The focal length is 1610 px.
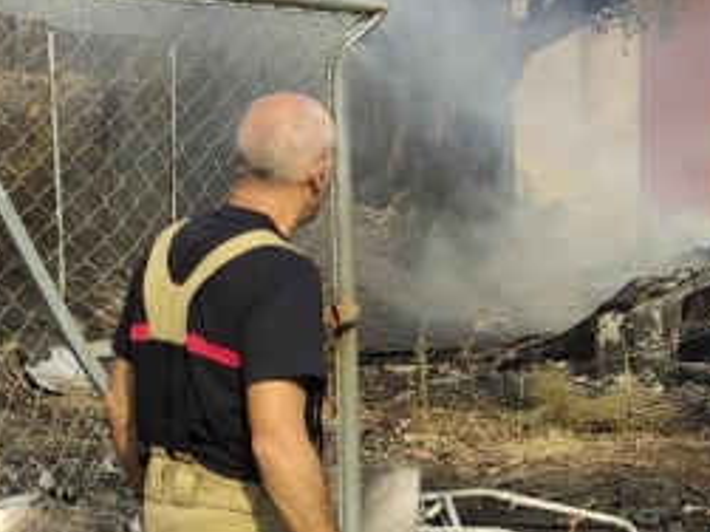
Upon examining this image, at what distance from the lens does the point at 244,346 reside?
2.72 metres

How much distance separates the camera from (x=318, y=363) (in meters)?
2.72

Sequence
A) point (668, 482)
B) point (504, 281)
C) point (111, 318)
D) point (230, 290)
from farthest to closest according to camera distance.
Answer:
point (504, 281) → point (668, 482) → point (111, 318) → point (230, 290)

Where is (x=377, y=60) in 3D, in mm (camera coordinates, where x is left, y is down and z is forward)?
(-287, -2578, 20200)

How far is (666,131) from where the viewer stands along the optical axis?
2372cm

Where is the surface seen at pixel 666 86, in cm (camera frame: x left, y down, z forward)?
(-464, -267, 2363)

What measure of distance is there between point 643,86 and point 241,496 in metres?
21.3

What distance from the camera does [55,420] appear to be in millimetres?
7075

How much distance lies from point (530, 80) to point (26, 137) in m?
17.4

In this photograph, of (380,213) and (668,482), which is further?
(380,213)

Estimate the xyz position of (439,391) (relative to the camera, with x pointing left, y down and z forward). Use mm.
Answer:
(-574, 833, 10845)

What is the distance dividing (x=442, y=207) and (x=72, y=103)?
1391cm

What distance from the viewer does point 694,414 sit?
1019 cm

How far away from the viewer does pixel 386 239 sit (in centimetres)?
2011

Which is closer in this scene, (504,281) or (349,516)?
(349,516)

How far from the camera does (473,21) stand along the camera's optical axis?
762 inches

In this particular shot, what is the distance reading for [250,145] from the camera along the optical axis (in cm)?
288

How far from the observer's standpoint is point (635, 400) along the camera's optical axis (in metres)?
10.2

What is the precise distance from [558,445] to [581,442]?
0.19m

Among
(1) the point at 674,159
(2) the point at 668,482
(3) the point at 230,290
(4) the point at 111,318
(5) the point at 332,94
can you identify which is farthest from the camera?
(1) the point at 674,159

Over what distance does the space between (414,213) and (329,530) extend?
18410 mm

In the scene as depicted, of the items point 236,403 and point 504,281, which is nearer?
point 236,403

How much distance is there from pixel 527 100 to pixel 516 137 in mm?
607
